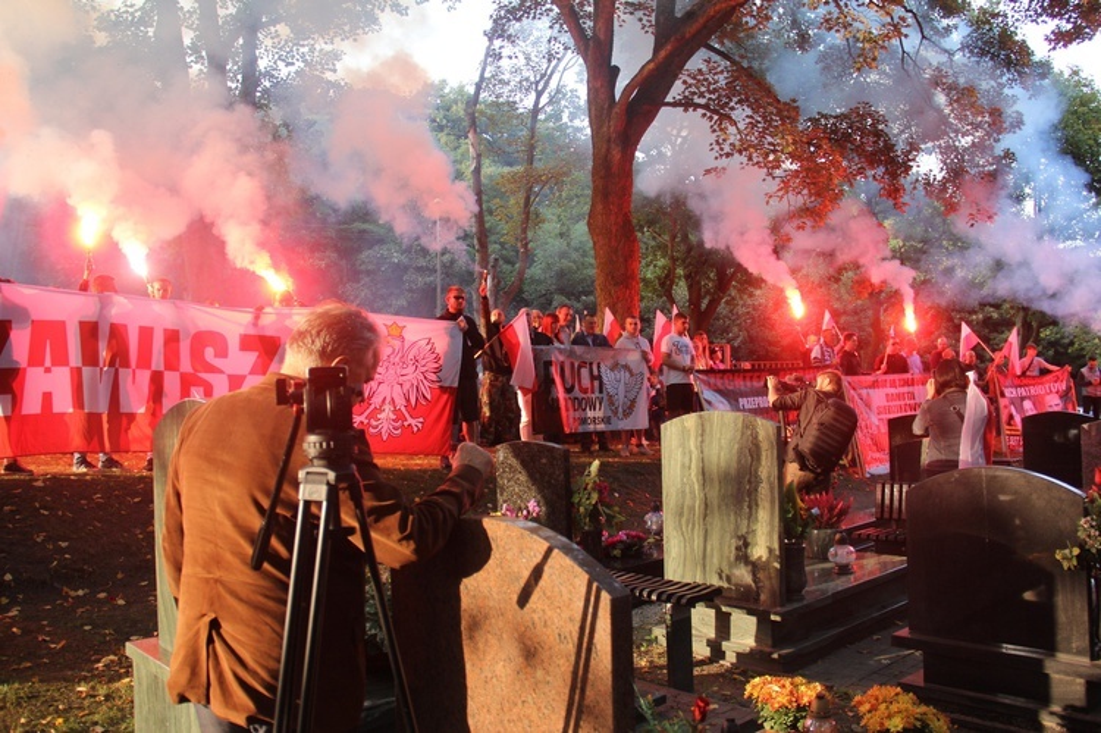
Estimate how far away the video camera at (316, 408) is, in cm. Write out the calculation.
Opposite edges: (320, 366), (320, 465)
Real size ≈ 24.0 cm
Apparent size = 465 - 366 = 99 px
Focal length ≈ 960 px
Depth = focal length * real size / apparent size = 960 * 24.0 / 99 = 232.7 cm
